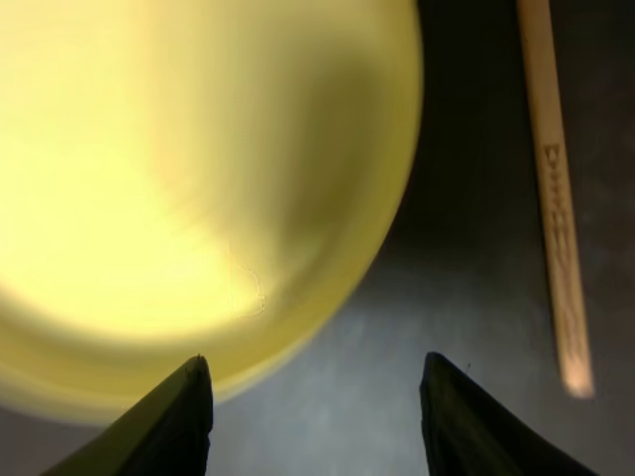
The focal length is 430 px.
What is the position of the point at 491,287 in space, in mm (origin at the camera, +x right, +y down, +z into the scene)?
(51, 15, 127)

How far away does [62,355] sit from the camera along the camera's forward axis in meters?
0.14

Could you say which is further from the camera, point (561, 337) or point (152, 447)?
point (561, 337)

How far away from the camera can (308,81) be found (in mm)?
123

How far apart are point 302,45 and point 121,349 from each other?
110 millimetres

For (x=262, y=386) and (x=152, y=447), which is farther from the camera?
(x=262, y=386)

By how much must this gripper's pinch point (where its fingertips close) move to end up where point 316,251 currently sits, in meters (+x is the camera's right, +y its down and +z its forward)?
(0.002, -0.030, 0.034)

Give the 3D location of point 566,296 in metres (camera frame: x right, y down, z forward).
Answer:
(0.071, 0.017, 0.123)

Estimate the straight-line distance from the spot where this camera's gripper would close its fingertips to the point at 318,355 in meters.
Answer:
0.04

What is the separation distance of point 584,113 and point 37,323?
17.8 centimetres

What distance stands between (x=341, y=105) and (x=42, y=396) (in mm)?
143

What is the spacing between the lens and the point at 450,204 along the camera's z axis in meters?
0.12

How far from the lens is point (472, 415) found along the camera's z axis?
68mm

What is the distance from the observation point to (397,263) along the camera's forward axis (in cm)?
12.9

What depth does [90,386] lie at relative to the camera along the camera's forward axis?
13.8 centimetres

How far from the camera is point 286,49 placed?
4.80 inches

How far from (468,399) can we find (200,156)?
0.10 m

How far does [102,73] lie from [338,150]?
0.08 m

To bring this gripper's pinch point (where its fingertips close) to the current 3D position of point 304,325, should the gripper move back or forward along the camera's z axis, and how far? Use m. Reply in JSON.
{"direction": "forward", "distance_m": 0.038}

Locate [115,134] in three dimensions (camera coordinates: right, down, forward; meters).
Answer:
(-0.062, -0.032, 0.131)

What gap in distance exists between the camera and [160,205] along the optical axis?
0.13 meters

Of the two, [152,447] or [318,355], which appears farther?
[318,355]

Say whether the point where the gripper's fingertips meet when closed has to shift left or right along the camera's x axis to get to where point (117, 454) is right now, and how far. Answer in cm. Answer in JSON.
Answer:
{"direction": "left", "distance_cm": 2.6}

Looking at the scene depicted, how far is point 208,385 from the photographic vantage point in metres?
0.10

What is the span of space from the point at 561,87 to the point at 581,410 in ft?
0.31
